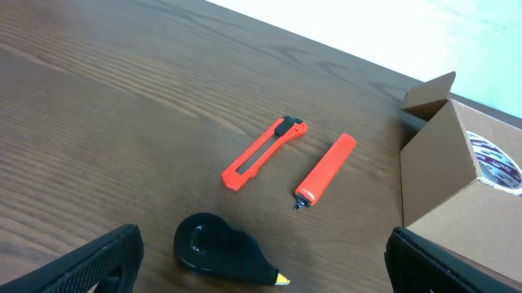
(1) From the jaws, how far left or right is the red cutter at (x=289, y=129) (cm)?
Solution: 3.2 centimetres right
(2) From the jaws, how far left or right is the red marker at (x=312, y=186) (cm)?
Solution: 4.8 centimetres right
(3) For this image, determine the depth of the red cutter at (x=289, y=129). (in cm)
Solution: 32.5 centimetres
(4) Approach-axis distance from fingertips to the red marker at (x=312, y=186), please. (in cm)
Solution: 14.2 centimetres
